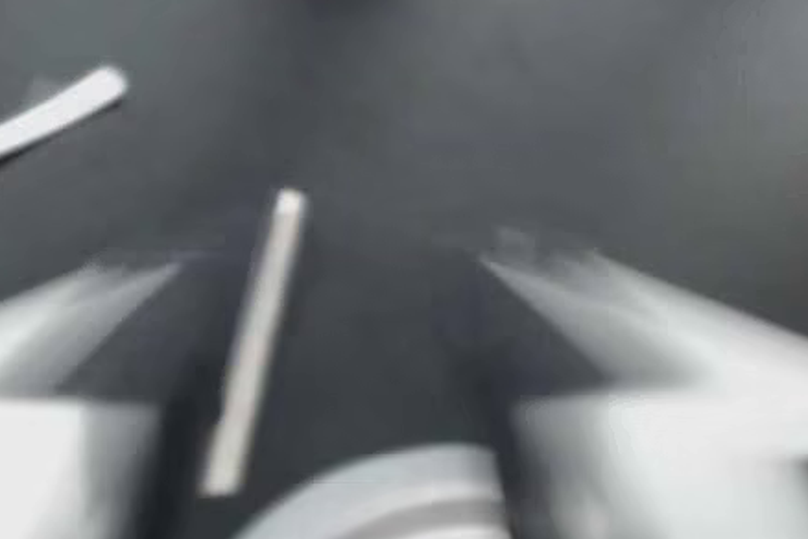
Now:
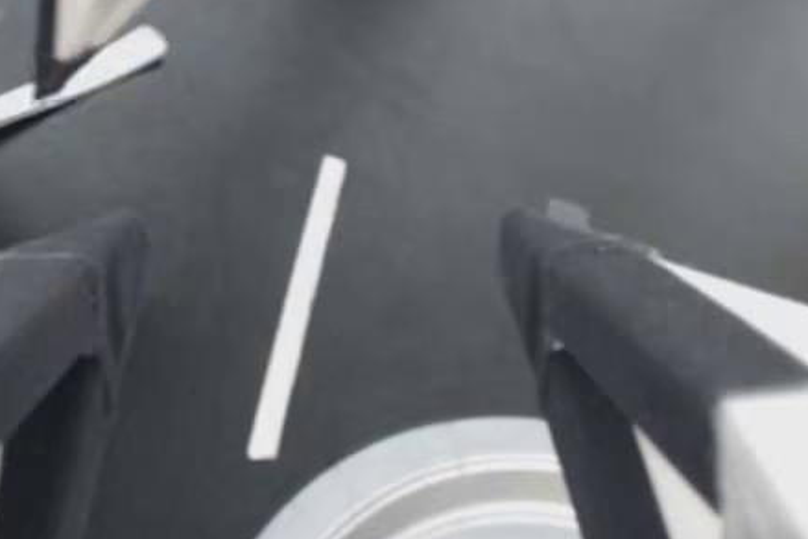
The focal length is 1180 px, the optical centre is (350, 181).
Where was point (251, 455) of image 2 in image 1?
[211, 491]
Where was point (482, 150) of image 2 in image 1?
[435, 181]
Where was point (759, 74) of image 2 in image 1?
[706, 97]
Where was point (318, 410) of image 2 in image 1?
[275, 444]
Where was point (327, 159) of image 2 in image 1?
[283, 194]
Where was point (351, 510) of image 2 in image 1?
out of view
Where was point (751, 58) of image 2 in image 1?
[699, 80]
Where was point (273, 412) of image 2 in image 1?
[232, 447]
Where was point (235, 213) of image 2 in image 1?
[194, 250]
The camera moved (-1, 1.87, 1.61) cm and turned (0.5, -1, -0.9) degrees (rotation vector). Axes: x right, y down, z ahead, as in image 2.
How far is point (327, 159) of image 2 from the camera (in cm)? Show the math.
In image 1: (283, 194)
Lens distortion: small
Corrected for the turn = (283, 194) rotated by (-0.5, 1, 0.9) degrees = (303, 203)
Shift in y = 203 - 159 = 44 px
Pixels from centre = 203 - 181 = 22 px
Depth = (focal length * move down - pixels from centre * move ahead) / shift = (1180 * 1.87 - 22 * 1.61) / 44 = (2206.6 - 35.42) / 44 = 2171.18 / 44 = 49.3 cm
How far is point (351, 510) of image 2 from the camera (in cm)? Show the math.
In image 1: out of view, so can't triangulate
Estimated depth ≈ 38.4 cm
